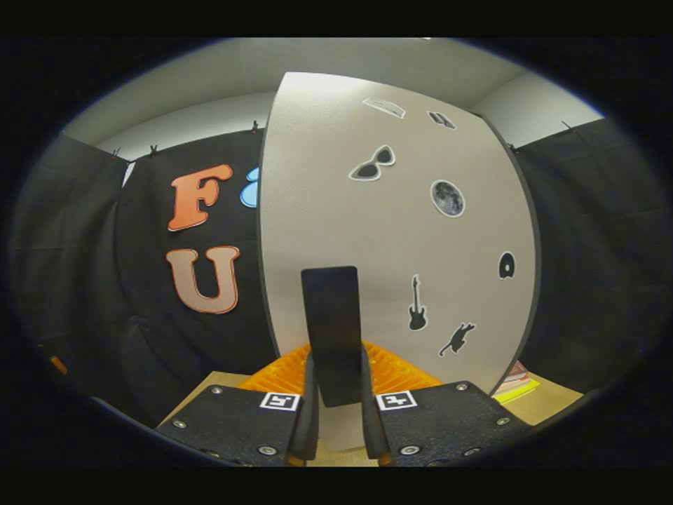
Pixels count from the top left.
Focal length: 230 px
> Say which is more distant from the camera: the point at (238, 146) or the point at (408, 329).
the point at (238, 146)
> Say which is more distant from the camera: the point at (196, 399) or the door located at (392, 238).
the door located at (392, 238)
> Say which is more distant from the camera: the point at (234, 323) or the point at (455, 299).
the point at (234, 323)
